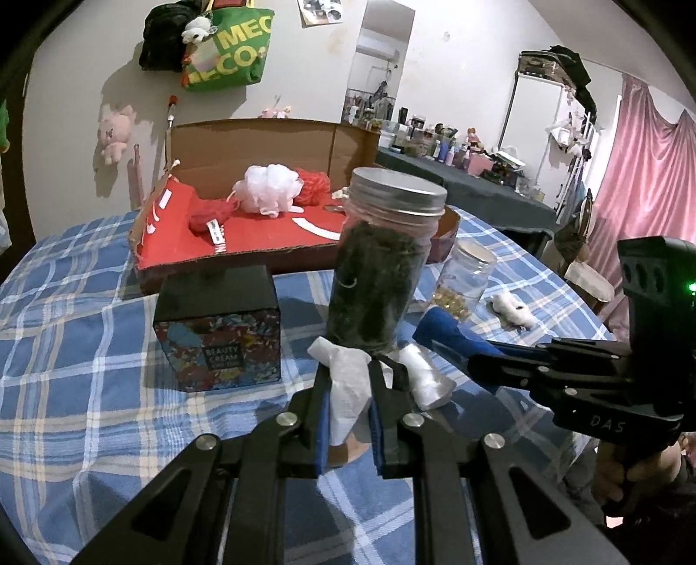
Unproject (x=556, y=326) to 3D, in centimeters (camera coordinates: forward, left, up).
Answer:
(27.6, -27.6, -3.2)

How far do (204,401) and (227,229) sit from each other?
23.7cm

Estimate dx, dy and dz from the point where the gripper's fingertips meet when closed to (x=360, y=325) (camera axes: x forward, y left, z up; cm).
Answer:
(4.8, -0.8, 1.9)

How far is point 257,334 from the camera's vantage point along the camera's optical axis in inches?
5.27

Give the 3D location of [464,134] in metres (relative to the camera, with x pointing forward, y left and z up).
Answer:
(1.418, -0.778, 1.129)

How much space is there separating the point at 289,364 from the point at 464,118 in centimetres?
188.8

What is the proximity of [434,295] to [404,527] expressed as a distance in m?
0.19

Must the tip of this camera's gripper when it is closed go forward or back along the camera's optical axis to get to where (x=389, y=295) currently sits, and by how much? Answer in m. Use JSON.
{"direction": "forward", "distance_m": 0.032}

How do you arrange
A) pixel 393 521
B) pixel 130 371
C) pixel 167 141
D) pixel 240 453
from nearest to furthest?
pixel 240 453
pixel 393 521
pixel 130 371
pixel 167 141

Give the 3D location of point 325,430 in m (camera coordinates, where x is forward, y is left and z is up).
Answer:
(0.081, 0.008, -0.043)

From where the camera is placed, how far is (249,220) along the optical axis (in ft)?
1.10

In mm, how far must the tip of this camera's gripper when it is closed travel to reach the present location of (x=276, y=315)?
46

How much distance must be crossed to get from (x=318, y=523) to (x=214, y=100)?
1.32 meters

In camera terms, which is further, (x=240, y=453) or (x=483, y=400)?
(x=483, y=400)

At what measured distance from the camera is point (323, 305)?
0.23 m

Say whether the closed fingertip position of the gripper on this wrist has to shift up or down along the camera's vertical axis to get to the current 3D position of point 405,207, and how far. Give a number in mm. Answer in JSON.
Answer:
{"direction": "up", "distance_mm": 82}

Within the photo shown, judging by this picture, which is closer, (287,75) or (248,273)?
(248,273)

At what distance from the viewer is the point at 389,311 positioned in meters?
0.17

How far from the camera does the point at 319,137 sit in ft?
1.31

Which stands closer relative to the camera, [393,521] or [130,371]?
[393,521]

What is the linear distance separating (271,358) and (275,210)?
0.826 ft

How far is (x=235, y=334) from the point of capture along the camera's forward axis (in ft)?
0.42

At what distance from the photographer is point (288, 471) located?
0.213 feet

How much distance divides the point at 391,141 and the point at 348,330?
1.32 metres

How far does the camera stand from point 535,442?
0.486 feet

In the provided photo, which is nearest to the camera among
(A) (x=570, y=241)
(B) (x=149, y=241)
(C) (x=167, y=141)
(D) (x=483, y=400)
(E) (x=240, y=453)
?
(E) (x=240, y=453)

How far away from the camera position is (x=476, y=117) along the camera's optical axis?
135.4 centimetres
